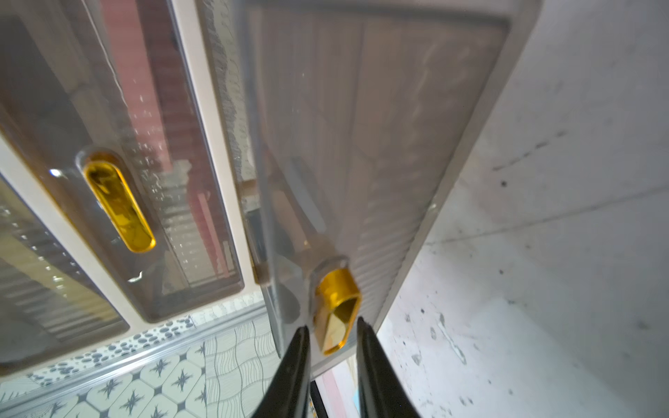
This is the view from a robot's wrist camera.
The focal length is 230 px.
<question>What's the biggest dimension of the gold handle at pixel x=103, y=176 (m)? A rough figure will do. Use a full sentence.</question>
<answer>Measured along its longest side, the gold handle at pixel x=103, y=176 is about 0.05 m.</answer>
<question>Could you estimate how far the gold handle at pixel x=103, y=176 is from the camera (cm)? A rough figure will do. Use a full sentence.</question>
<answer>The range from the camera to the gold handle at pixel x=103, y=176 is 10 cm.</answer>
